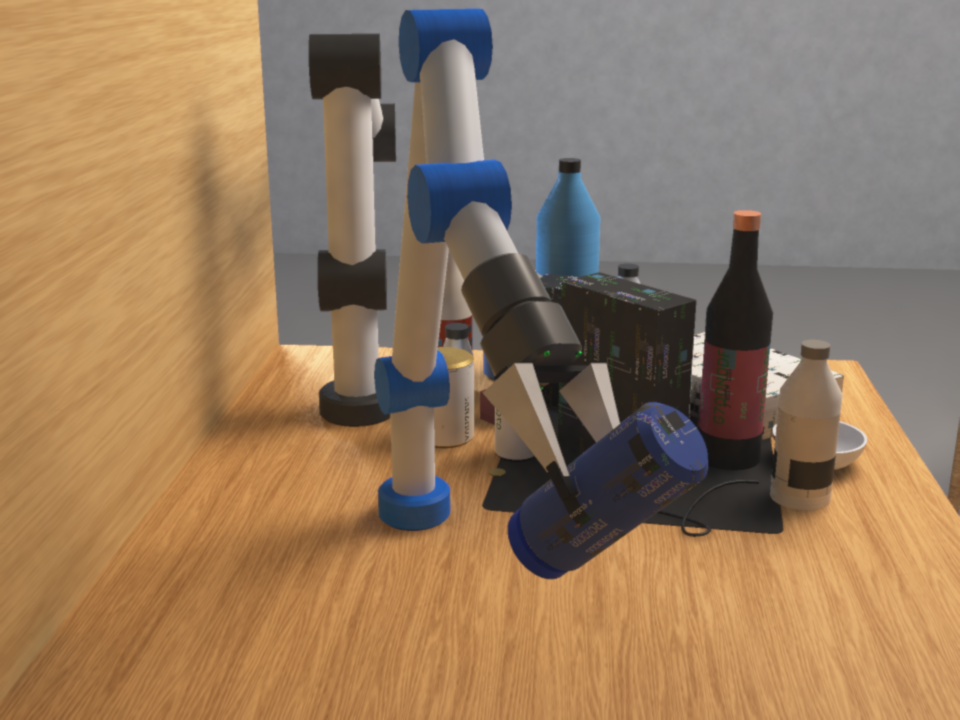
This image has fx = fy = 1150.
Is the jar at x=609, y=491 farther from the camera than the bottle at x=736, y=355, or is it the other way around?
A: the bottle
B: the jar
Answer: A: the bottle
Guess how far the spot at x=72, y=259 is from the lens.
A: 1.7 m
B: 0.4 m
C: 0.7 m
D: 1.1 m
Answer: D: 1.1 m
Has the spot at x=182, y=189 got more than 3 m of space between it and the camera?
A: No
B: Yes
Answer: A: No
Quick one: the spot at x=906, y=20 or the spot at x=260, y=263, which is farther out from the camera?
A: the spot at x=906, y=20
B: the spot at x=260, y=263
Answer: A: the spot at x=906, y=20
